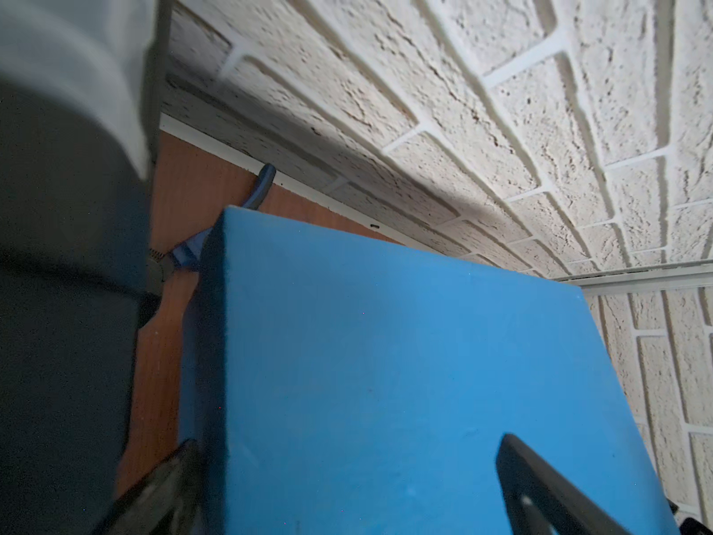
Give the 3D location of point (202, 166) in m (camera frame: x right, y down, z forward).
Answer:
(-0.124, -0.076, 0.240)

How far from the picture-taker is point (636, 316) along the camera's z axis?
0.577 metres

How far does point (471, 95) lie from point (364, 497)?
225 mm

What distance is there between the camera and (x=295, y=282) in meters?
0.123

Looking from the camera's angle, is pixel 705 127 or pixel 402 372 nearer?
pixel 402 372

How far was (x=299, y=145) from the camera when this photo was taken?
0.838 ft

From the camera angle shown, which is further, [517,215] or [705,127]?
[517,215]

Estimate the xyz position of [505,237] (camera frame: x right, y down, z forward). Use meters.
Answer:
(0.219, -0.040, 0.441)

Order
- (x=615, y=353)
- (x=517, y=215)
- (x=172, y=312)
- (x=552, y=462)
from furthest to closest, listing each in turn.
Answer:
(x=615, y=353) > (x=517, y=215) > (x=172, y=312) > (x=552, y=462)

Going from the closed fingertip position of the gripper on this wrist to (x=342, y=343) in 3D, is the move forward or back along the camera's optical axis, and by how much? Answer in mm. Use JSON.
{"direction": "forward", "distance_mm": 31}

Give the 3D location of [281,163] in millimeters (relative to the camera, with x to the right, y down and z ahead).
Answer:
(-69, -89, 276)

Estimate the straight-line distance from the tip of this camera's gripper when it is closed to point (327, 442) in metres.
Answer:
0.020

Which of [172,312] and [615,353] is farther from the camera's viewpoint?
[615,353]

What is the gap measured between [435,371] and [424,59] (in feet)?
0.551

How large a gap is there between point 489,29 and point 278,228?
0.152 m

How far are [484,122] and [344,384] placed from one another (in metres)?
0.208

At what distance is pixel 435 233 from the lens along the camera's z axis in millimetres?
421

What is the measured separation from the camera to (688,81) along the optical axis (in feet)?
0.629

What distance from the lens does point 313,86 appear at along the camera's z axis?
7.89 inches

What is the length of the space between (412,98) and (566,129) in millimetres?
128

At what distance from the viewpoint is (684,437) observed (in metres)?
0.513

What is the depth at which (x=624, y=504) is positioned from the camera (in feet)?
0.640

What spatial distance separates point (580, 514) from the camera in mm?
63

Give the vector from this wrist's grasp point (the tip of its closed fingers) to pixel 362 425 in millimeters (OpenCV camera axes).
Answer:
(3, 8, 26)

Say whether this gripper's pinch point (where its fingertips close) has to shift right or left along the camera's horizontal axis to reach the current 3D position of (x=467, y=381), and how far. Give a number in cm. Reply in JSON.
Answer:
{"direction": "right", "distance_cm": 6.1}

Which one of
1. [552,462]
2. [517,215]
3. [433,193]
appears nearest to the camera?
[552,462]

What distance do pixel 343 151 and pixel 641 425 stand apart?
715mm
